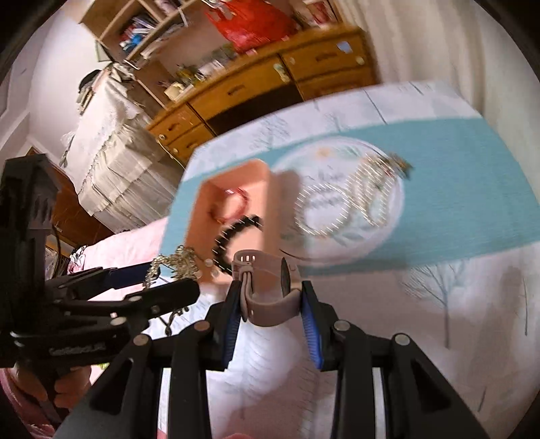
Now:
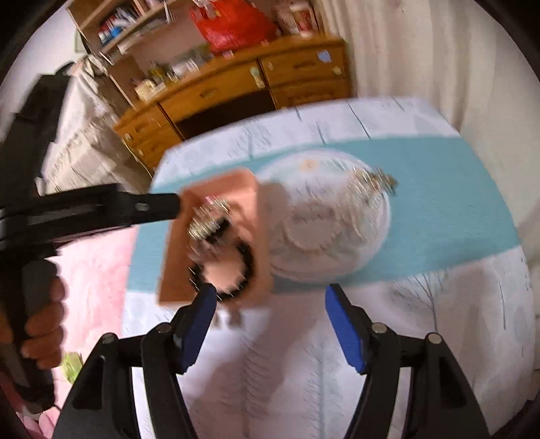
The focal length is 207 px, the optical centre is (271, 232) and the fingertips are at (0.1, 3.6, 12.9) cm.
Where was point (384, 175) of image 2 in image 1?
[397, 160]
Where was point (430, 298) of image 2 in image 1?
[442, 289]
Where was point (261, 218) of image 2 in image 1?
[273, 206]
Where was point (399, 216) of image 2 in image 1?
[412, 201]
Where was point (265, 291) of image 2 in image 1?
[272, 277]
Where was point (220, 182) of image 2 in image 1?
[236, 173]
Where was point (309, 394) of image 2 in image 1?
[305, 381]
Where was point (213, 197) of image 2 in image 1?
[230, 187]
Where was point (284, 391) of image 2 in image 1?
[282, 376]
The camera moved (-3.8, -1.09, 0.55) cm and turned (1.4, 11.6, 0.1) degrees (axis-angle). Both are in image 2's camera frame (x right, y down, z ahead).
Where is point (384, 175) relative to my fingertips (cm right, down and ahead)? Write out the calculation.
In image 1: (397, 160)
Lens distortion: too large to triangulate
Estimated depth ≈ 24.9 cm
Right of the camera ≈ 15.7 cm
Down from the camera ≈ -7.8 cm
From the fingertips = (right, down, depth) − fingertips = (15.7, -7.8, 24.9) − (0.1, 3.6, 12.9) = (15.6, -11.4, 12.0) cm
Between the fingers? no
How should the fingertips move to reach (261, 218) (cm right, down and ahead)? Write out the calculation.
In image 1: (273, 206)
Lens distortion: small
With the camera's turn undone = (273, 206) rotated by (-1.4, -11.6, -0.1) degrees = (231, 211)
Disparity in x = 231 − 261 = -30 px
Pixels from centre = 231 − 271 = -40 px
Depth = (focal length × move right − pixels from centre × move ahead) / disparity = (207 × (-3.8) − (-40) × 0.55) / (-30) = (-786.6 − (-22)) / (-30) = -764.6 / (-30) = 25.5 cm
Right of the camera = (x − centre x) × depth / focal length = (261 − 271) × 25.5 / 207 = -1.2 cm
Down from the camera = (y − centre y) × depth / focal length = (218 − 232) × 25.5 / 207 = -1.7 cm
From the fingertips = (right, down, depth) − fingertips = (-1.2, -1.7, 25.5) − (0.1, 3.6, 12.9) = (-1.3, -5.3, 12.6) cm
Between the fingers? no
